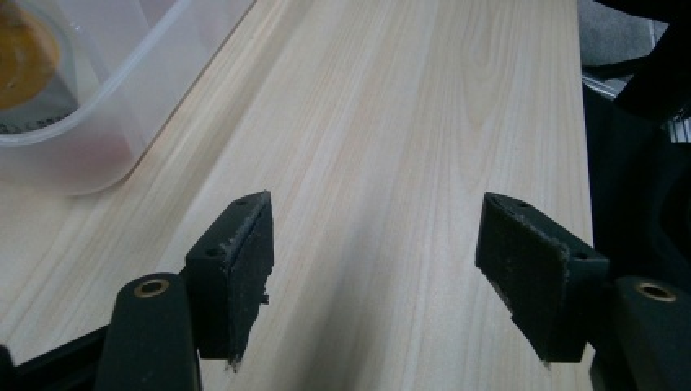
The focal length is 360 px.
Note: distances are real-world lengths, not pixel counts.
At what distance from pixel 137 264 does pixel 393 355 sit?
106mm

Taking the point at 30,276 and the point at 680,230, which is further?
the point at 680,230

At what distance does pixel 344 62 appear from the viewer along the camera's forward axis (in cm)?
20.4

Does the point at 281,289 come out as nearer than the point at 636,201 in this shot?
Yes

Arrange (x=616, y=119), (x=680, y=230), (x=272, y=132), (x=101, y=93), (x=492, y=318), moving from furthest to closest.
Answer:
(x=616, y=119), (x=680, y=230), (x=272, y=132), (x=492, y=318), (x=101, y=93)

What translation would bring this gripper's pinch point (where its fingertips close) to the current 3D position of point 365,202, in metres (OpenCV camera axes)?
(0.000, -0.004, 0.053)

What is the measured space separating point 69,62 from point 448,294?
160 mm

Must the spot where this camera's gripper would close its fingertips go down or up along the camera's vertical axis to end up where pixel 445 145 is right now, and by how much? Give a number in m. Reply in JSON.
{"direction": "up", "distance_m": 0.034}

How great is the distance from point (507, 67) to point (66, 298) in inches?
10.19

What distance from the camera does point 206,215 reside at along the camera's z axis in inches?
5.91

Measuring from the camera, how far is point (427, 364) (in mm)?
139

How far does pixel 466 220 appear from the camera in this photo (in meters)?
0.171

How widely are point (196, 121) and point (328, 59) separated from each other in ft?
0.269

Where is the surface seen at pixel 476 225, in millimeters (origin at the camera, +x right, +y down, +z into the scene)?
(64, 14, 172)

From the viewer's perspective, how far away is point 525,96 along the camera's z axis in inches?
8.58

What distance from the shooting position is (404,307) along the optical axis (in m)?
0.148

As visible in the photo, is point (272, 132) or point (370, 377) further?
point (272, 132)

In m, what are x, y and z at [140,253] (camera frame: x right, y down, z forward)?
(-0.081, 0.023, 0.139)

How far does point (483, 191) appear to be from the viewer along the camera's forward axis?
0.181 meters

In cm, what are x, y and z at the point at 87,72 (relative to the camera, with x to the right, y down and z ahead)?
(-8.1, -3.9, 11.0)

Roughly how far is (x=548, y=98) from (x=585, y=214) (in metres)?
0.079

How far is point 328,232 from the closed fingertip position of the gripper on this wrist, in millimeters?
47

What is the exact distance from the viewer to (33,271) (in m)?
0.130

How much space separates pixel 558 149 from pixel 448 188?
0.079m

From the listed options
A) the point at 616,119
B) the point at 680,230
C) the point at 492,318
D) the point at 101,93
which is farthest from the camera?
the point at 616,119

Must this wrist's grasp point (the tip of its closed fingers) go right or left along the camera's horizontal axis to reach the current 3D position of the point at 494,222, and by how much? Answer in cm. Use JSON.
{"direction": "right", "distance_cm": 2.9}

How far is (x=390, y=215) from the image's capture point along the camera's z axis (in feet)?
0.542
